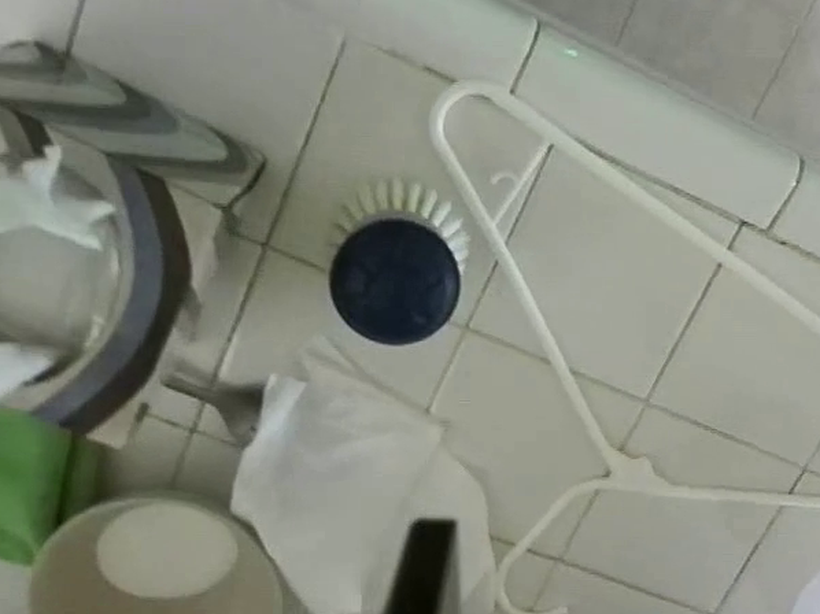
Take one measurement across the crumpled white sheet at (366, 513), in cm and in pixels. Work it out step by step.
Physical span ≈ 12.2 cm
Endpoints: (305, 611), (427, 417)
Apparent span = √((427 - 305)² + (611 - 417)²) = 229 px
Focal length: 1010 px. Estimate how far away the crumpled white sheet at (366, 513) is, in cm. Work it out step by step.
Depth = focal length × physical span / apparent span = 1010 × 12.2 / 229 = 53.8 cm
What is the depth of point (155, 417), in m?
0.535
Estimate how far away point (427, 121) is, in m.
0.492
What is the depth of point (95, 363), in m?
0.392
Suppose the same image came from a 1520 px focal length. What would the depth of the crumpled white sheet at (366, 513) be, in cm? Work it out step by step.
Depth = focal length × physical span / apparent span = 1520 × 12.2 / 229 = 81.0 cm
